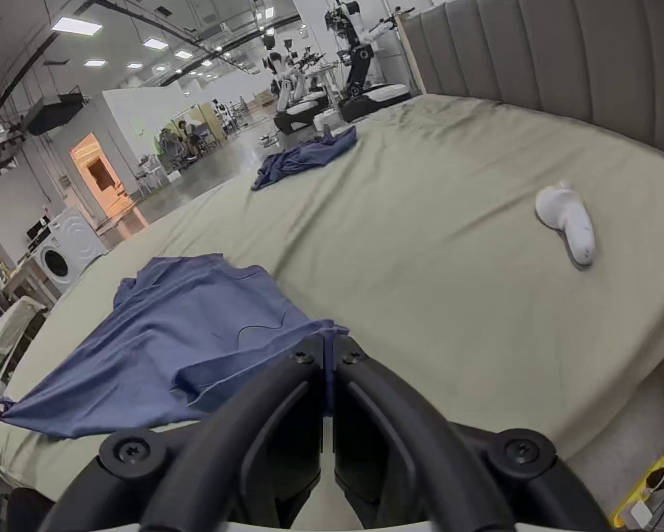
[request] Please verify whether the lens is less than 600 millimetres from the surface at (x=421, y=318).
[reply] yep
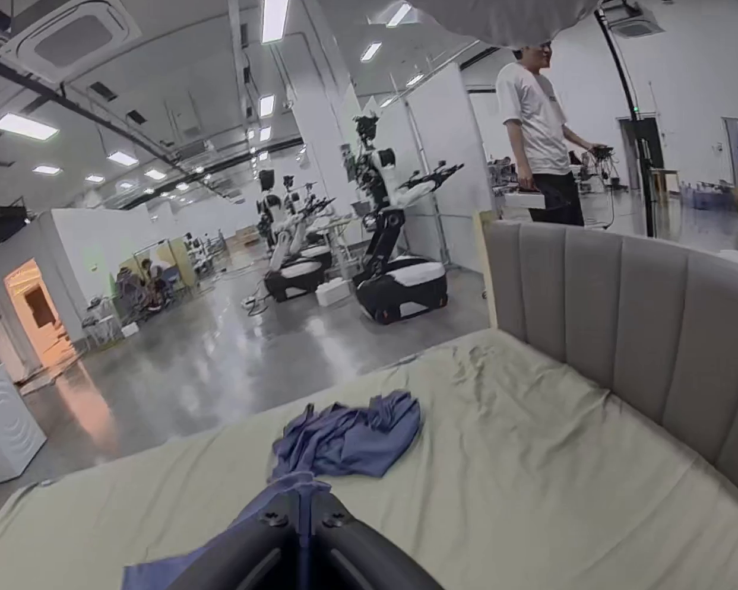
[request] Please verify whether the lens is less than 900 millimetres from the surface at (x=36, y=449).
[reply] nope
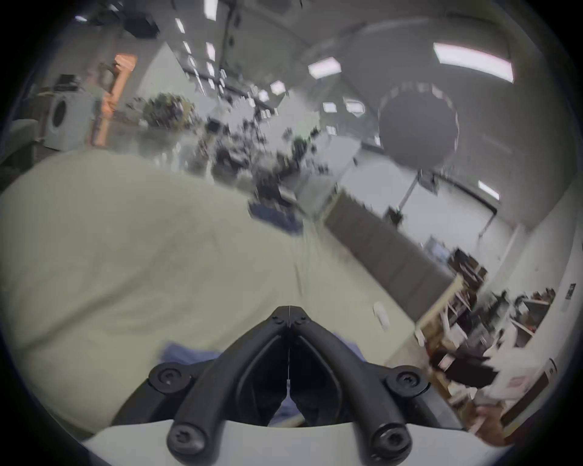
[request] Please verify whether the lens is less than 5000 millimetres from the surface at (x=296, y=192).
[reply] yep
